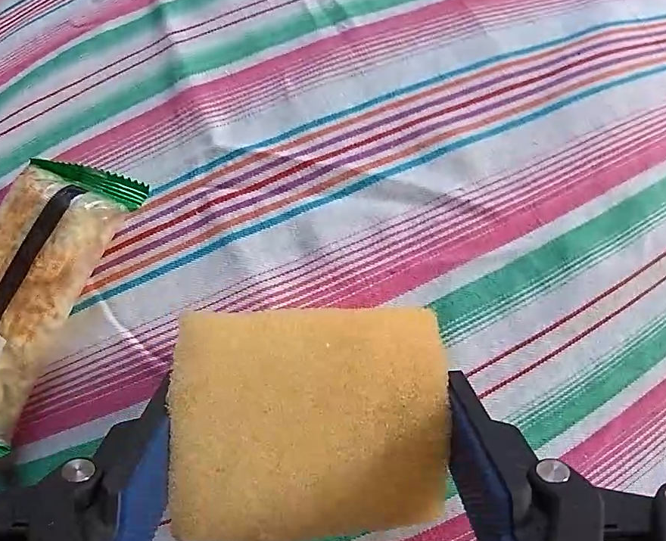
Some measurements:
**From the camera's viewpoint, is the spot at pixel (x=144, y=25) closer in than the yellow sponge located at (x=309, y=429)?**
No.

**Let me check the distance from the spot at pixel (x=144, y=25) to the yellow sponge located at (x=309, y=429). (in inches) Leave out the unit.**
7.7

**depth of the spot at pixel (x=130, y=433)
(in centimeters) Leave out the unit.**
8.6

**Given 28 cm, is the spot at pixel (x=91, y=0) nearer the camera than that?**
Yes.

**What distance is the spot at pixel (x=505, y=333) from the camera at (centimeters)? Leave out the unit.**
13.9

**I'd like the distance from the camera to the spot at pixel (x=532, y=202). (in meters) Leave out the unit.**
0.152

